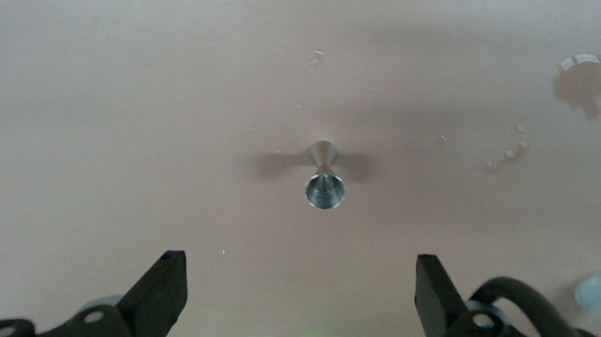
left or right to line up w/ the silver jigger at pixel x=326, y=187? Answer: Right, I think.
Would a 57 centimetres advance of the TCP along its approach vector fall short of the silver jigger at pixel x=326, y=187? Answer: no
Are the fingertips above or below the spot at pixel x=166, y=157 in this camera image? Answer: In the camera image, the fingertips are below the spot at pixel x=166, y=157.
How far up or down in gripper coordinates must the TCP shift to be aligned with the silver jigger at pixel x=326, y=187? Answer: Move the gripper 3.9 centimetres down.
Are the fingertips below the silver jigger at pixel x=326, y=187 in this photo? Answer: Yes.
